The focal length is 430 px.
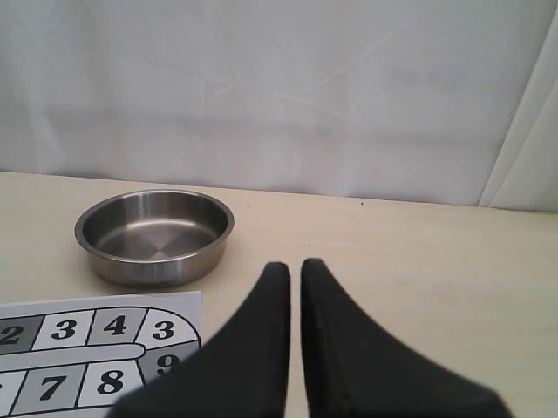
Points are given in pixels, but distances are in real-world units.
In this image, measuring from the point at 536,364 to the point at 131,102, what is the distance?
24.24 inches

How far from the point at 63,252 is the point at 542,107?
2.271 ft

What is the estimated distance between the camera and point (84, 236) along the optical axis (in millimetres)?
475

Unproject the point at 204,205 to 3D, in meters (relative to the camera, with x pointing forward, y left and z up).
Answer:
(0.572, 0.098, -0.018)

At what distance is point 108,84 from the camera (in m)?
0.655

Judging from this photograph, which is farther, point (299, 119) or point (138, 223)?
point (299, 119)

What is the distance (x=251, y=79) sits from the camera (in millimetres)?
648

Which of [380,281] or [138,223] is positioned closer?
[380,281]

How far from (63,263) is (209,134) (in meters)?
0.293

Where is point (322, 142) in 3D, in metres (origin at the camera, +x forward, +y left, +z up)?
(0.691, -0.071, 0.080)

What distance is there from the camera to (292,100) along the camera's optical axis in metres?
0.661

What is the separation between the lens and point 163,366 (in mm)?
373

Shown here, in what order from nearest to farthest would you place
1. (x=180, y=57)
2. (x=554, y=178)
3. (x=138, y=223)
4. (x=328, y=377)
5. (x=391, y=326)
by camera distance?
(x=328, y=377), (x=391, y=326), (x=138, y=223), (x=180, y=57), (x=554, y=178)

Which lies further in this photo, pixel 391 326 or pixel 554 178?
pixel 554 178

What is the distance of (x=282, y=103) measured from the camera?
66.3 centimetres

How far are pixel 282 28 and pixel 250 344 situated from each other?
59.8cm

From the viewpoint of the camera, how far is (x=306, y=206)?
0.684 m

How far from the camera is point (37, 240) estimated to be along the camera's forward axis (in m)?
0.537

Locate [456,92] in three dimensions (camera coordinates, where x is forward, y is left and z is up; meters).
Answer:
(0.648, -0.267, 0.149)

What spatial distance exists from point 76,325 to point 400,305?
33.1 centimetres

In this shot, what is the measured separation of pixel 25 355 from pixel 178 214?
0.256 metres

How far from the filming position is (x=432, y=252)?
0.582 metres

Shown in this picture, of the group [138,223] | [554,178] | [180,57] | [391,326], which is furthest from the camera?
[554,178]
